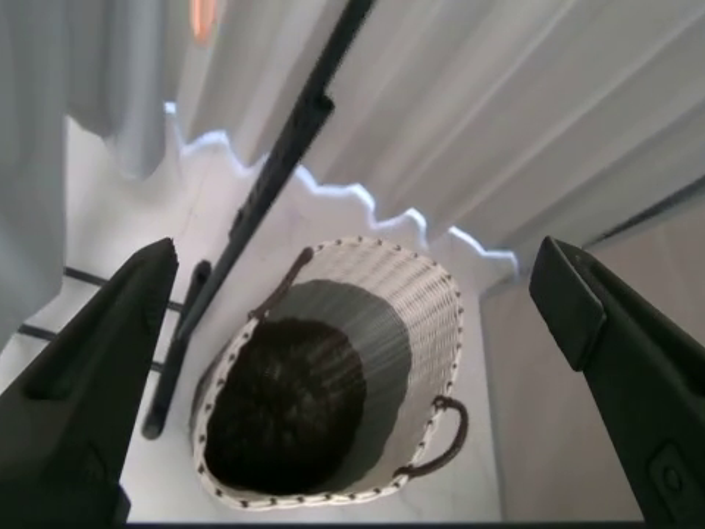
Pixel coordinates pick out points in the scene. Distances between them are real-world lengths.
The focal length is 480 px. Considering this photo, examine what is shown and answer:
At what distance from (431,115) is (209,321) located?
716 mm

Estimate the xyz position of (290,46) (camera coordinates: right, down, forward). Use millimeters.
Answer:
(-141, -489, 1052)

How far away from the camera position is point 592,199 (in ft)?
4.35

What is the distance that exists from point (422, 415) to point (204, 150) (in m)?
0.92

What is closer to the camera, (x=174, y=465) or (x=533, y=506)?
(x=174, y=465)

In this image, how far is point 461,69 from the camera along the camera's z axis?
1047 millimetres

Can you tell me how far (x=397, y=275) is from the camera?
879 millimetres

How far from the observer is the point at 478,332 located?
1.47m

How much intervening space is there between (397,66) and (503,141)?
0.33 meters

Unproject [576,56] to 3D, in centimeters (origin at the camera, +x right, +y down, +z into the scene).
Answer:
(45.6, -42.5, 99.3)

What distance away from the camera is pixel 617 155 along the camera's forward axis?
1189 mm

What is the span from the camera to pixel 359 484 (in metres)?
0.69

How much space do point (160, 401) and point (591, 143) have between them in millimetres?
1136

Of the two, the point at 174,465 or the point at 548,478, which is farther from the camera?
the point at 548,478

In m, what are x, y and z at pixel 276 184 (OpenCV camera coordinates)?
(-0.091, -0.095, 0.558)

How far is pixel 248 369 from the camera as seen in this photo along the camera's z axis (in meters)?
1.04

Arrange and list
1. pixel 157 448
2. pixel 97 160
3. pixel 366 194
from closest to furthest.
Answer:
pixel 157 448 < pixel 97 160 < pixel 366 194

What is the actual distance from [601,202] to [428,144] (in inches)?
20.21

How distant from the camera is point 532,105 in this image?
1.10 m

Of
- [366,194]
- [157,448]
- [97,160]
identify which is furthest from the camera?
[366,194]

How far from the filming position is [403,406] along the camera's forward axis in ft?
2.73

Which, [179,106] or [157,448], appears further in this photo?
[179,106]

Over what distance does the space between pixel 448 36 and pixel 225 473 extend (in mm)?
993
